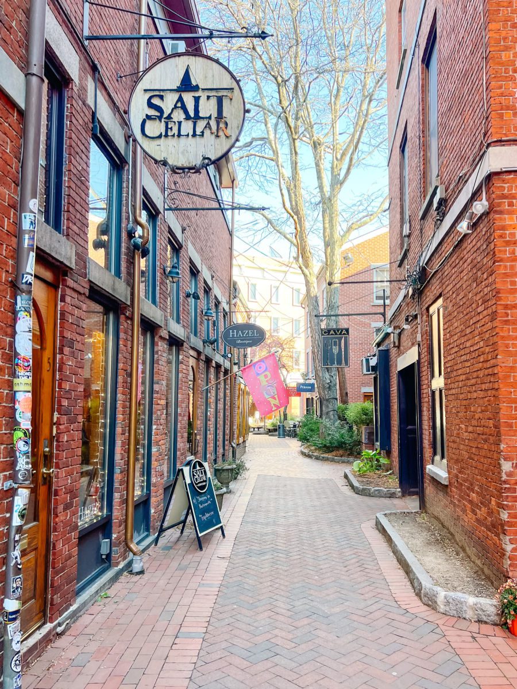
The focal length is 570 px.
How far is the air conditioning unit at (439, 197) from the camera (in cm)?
677.0
